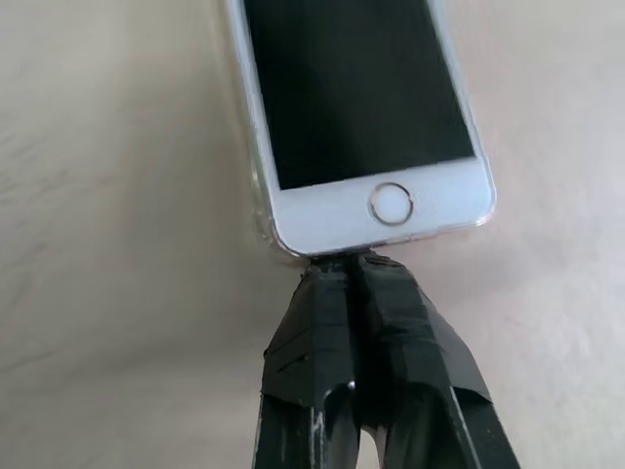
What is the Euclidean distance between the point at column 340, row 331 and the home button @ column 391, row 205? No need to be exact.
The real-world distance between the point at column 340, row 331 and the home button @ column 391, row 205 is approximately 4 cm.

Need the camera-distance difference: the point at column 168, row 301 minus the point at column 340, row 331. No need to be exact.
The depth of the point at column 168, row 301 minus the depth of the point at column 340, row 331 comes out to 3 cm.

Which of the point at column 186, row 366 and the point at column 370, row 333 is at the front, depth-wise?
Depth-wise, of the point at column 186, row 366 and the point at column 370, row 333, the nearer is the point at column 370, row 333.

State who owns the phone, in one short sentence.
I can't tell from the photo who owns the phone.

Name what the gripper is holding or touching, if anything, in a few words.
The bottom edge of a white smartphone.

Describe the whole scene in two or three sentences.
A white smartphone with a dark screen and a round home button lies on a pale, plain surface, and it seems to be in a clear case. The black jaws of a gripper reach up from the bottom of the photo to the phone's lower edge. The picture is slightly blurry.

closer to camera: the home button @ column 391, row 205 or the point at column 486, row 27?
Between the home button @ column 391, row 205 and the point at column 486, row 27, the one that comes first in depth is the home button @ column 391, row 205.

